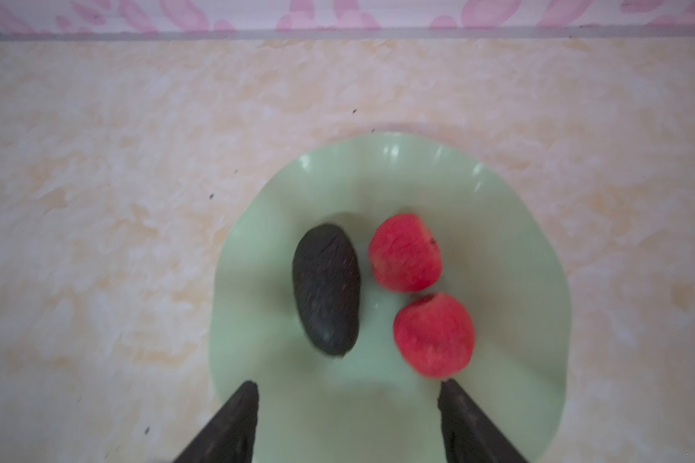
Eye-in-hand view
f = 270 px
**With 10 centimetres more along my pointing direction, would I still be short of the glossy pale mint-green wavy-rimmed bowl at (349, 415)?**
no

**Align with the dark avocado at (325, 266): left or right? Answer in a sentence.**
In the photo, the dark avocado at (325, 266) is found to the left of the gripper.

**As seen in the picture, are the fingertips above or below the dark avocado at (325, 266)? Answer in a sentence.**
In the picture, the fingertips are below the dark avocado at (325, 266).

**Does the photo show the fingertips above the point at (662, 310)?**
No.

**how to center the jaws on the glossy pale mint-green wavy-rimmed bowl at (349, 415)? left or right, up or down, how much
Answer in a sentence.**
Depth aside, aligning with the glossy pale mint-green wavy-rimmed bowl at (349, 415) needs a move of 0.4 centimetres right and 10.2 centimetres down.

